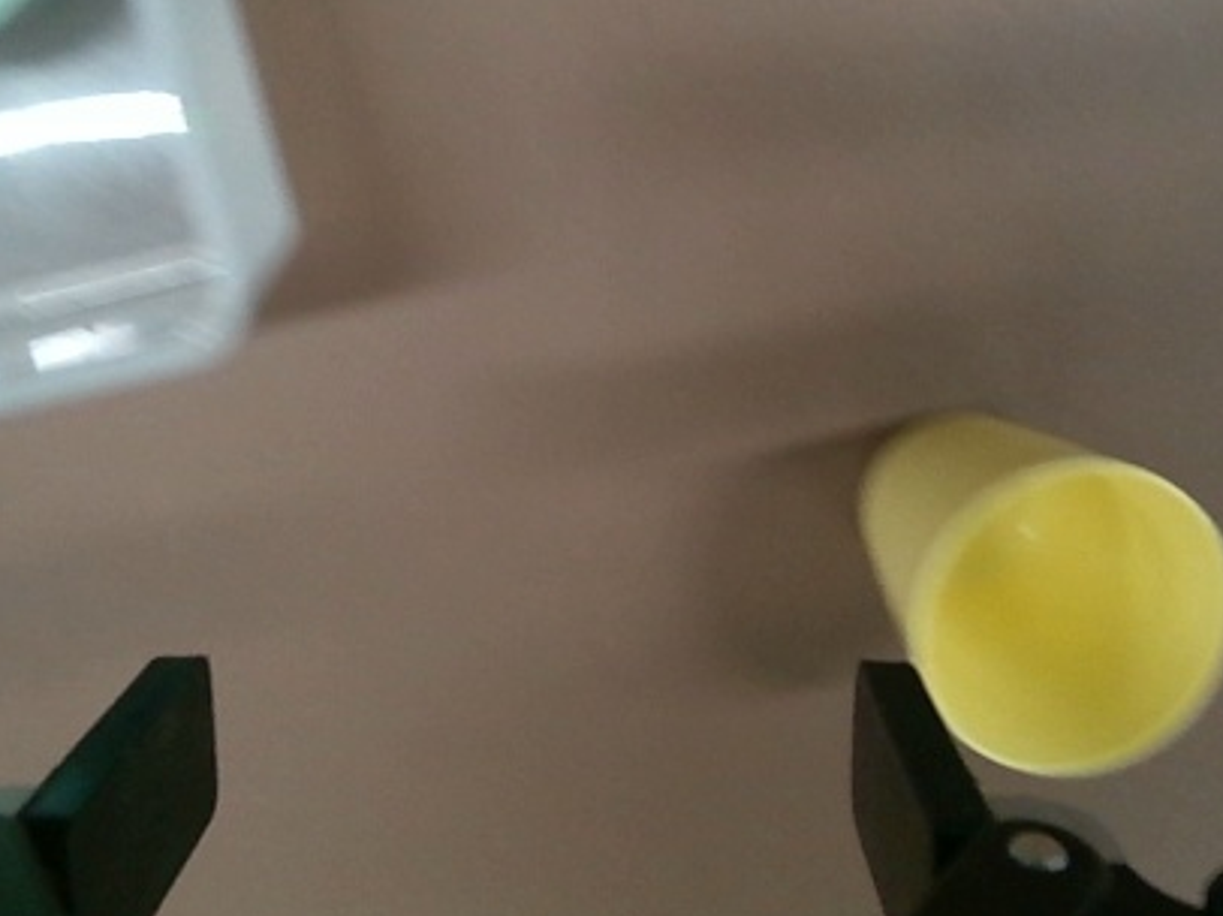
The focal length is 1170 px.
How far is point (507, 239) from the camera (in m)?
0.329
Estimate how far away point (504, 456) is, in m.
0.339
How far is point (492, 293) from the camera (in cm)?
33.1
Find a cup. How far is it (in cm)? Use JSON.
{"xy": [1061, 586], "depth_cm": 32.6}
